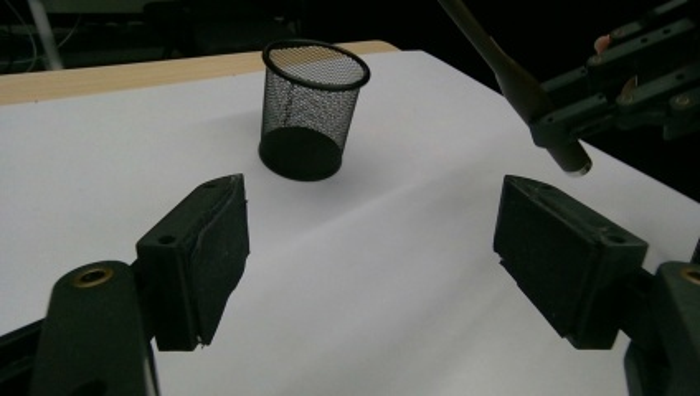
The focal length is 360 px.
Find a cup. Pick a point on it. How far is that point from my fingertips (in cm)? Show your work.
Where the fingertips would meet: at (381, 204), depth ≈ 11.2 cm
Cup: at (297, 152), depth ≈ 31.3 cm
Forward = object depth - fingertip depth = 31.3 - 11.2 = 20.1 cm
Right of the fingertips ≈ -5.5 cm
Down from the fingertips ≈ -4.2 cm
Distance = sqrt(forward^2 + right^2 + down^2) = sqrt(20.1^2 + (-5.5)^2 + (-4.2)^2) = 21.3 cm
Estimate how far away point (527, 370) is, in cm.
24.5
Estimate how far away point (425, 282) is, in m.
0.280
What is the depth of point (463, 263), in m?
0.305
